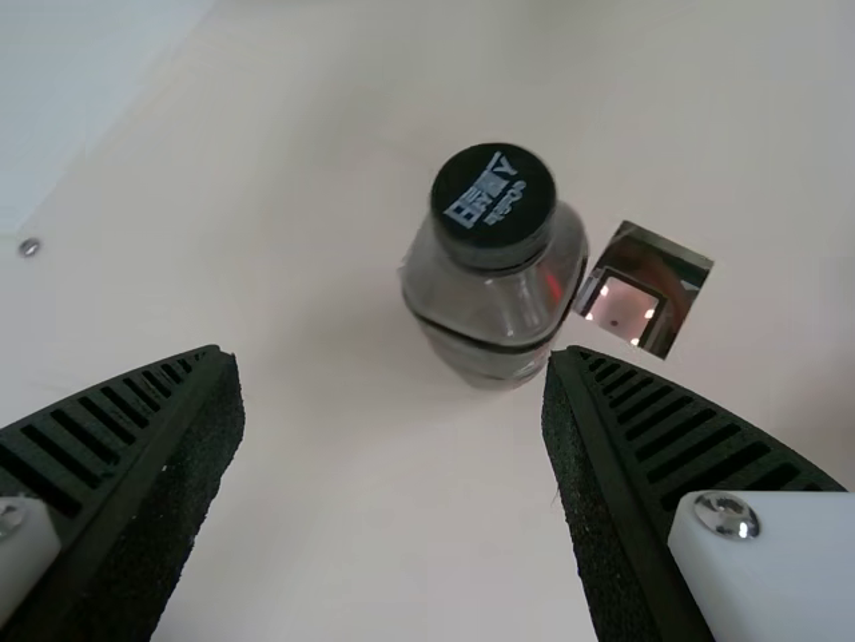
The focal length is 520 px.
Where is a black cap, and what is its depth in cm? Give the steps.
Position in the image: (494, 197)
Edges: (493, 143), (493, 269)
Apparent size = 269 - 143 = 126 px
Real size ≈ 3.8 cm
Distance = focal length × real size / apparent size = 520 × 3.8 / 126 = 15.7 cm
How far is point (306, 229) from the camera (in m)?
0.351
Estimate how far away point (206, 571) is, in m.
0.292
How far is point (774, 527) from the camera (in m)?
0.064
